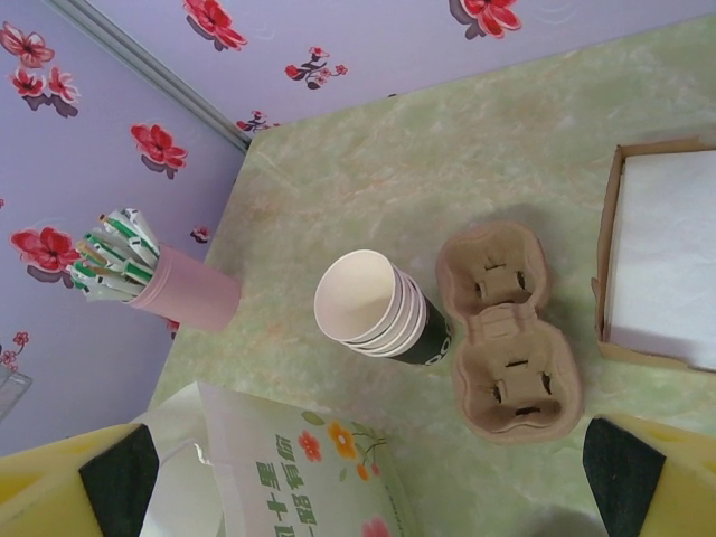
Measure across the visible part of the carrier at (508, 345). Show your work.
True span: about 21.2 cm
Edge pixels: (482, 226), (530, 441)
Span in pixels = sqrt((530 - 482)^2 + (441 - 226)^2) = 220 px
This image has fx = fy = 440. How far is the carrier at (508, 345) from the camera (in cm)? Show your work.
Distance from the camera = focal length * true span / span in pixels = 440 * 21.2 / 220 = 42.4 cm
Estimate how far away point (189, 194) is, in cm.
90.1
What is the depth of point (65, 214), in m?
0.725
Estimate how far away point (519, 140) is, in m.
0.554
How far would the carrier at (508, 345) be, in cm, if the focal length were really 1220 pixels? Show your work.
Distance from the camera = focal length * true span / span in pixels = 1220 * 21.2 / 220 = 117.6 cm
